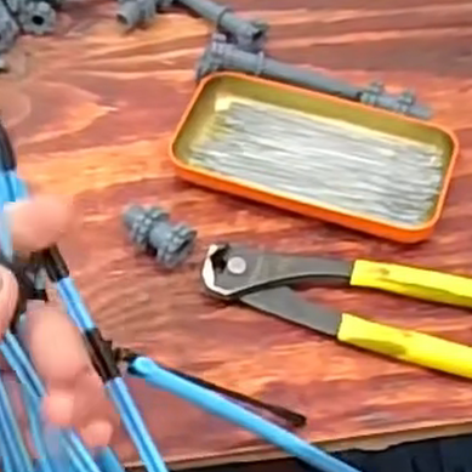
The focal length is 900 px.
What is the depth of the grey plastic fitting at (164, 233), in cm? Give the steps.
Edges: (126, 208), (188, 258)
Actual size ≈ 4.1 cm
Size in the image = √((188 - 126)² + (258 - 208)²) = 80 px
Distance = focal length × actual size / size in the image = 900 × 4.1 / 80 = 46.1 cm
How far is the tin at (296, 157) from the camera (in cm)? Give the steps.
Edges: (181, 116), (447, 192)
Actual size ≈ 15.0 cm
Size in the image = √((447 - 181)² + (192 - 116)²) = 277 px
Distance = focal length × actual size / size in the image = 900 × 15.0 / 277 = 48.7 cm
